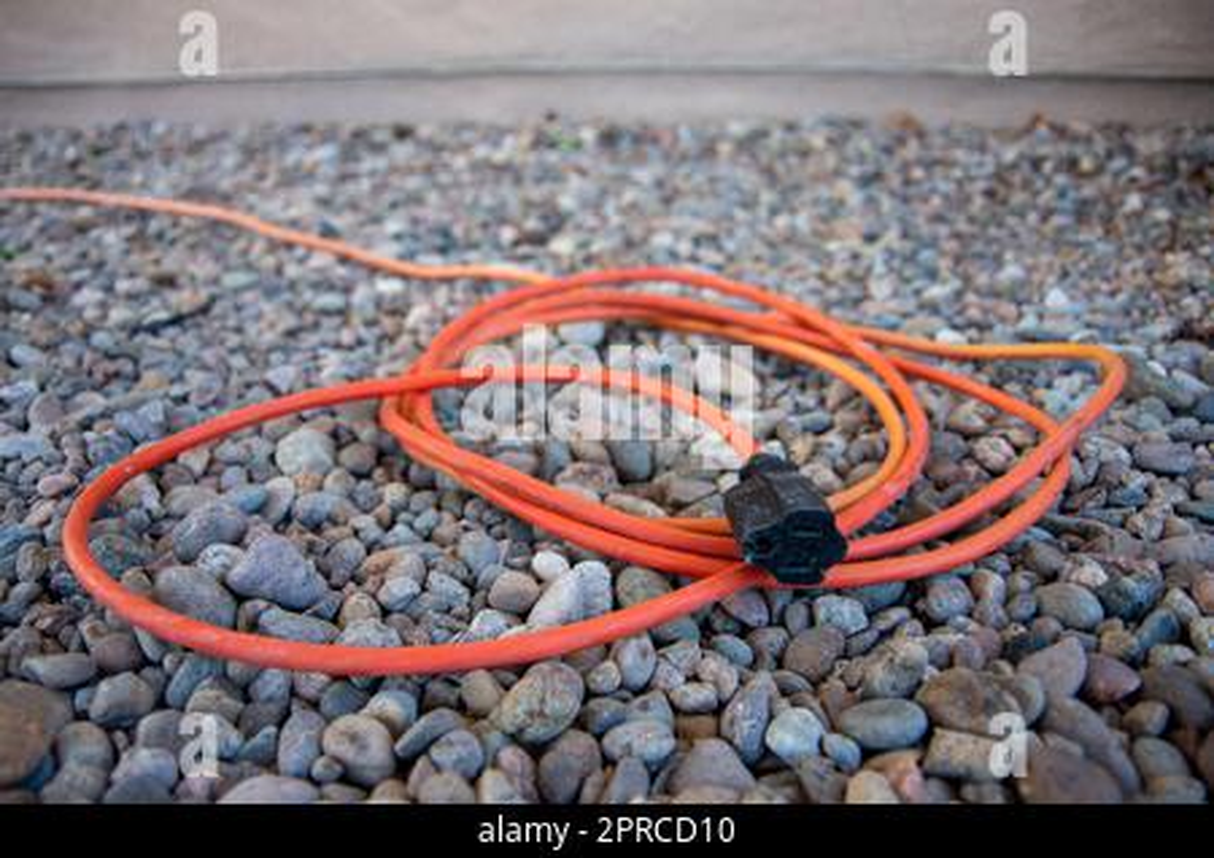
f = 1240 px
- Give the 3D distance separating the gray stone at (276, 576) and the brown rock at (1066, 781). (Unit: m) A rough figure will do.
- 0.27 metres
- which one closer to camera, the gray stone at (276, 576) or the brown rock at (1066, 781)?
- The brown rock
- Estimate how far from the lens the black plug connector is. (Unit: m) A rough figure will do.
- 0.41 metres
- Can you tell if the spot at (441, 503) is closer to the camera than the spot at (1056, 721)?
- No
